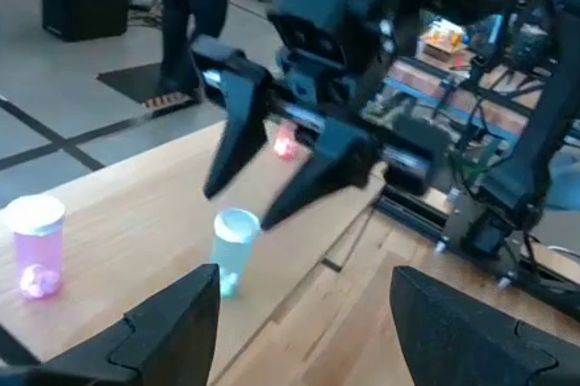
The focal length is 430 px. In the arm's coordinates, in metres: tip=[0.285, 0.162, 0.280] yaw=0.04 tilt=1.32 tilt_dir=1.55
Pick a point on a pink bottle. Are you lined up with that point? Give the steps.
Pink bottle: at (33, 213)
Where the gripper would land, going straight down: below the picture
Offset right in the picture ≈ -0.121 m
Offset up in the picture ≈ 0.104 m
Picture right, in the arm's axes = (cos(yaw), sin(yaw)) = (cos(0.04), sin(0.04)) = (0.999, 0.040)
Picture up, in the arm's axes = (-sin(yaw), cos(yaw)) = (-0.040, 0.999)
Move = offset right * picture right + offset up * picture up = -0.121 * (0.999, 0.040) + 0.104 * (-0.040, 0.999) = (-0.125, 0.099) m
Target = tip + move = (0.285, 0.162) + (-0.125, 0.099) = (0.160, 0.261) m
Distance to move = sqrt((-0.125)^2 + 0.099^2) = 0.159 m
Lined up (within 0.02 m)? 0.159 >= 0.02, so no
